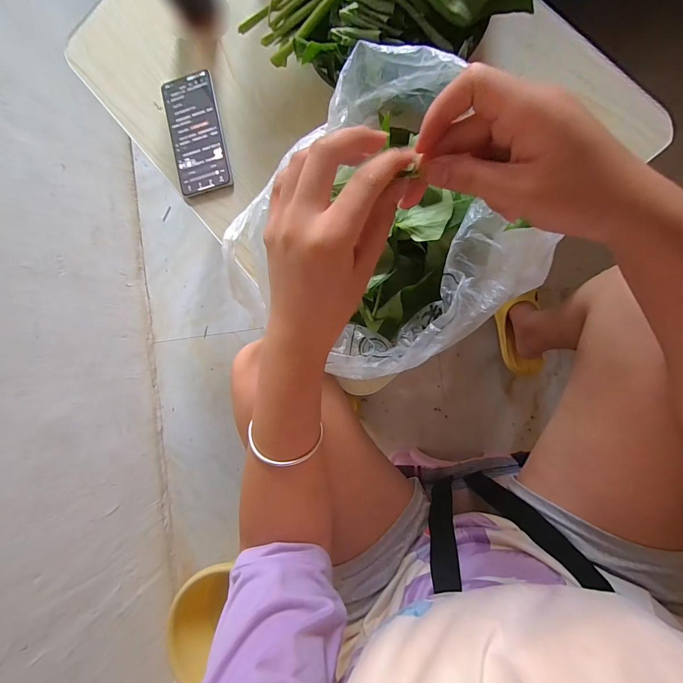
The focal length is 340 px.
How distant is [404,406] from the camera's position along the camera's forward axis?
834 millimetres

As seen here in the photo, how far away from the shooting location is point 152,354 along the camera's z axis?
3.069 feet

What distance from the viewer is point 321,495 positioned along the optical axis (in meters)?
0.330

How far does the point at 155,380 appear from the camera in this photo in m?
0.926

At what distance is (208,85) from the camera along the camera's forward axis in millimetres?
457

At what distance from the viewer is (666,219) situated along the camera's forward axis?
0.176 metres

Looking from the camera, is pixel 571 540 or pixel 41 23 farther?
pixel 41 23

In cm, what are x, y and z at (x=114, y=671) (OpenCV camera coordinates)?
(-46.6, 67.9, 68.8)

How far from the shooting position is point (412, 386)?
2.737ft

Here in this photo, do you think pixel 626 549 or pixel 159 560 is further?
pixel 159 560

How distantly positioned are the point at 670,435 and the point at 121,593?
100.3cm

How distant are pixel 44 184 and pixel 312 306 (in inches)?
35.28

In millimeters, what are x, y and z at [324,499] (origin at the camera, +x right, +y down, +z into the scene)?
(-17, 158, 336)

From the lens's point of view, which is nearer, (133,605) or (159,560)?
(133,605)

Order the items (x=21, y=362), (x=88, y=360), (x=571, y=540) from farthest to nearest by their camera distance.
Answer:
(x=88, y=360)
(x=21, y=362)
(x=571, y=540)

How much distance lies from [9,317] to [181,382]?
1.260 ft

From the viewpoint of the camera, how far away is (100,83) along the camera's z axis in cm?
49.9

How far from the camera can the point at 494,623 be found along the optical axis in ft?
0.802

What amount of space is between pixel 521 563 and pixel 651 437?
17.8 centimetres

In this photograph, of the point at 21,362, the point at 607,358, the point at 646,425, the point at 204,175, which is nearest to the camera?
the point at 646,425

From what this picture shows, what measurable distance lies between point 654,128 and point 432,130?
0.364 meters

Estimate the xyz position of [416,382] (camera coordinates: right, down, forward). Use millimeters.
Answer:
(187, 102, 834)

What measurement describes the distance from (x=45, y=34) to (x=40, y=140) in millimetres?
261
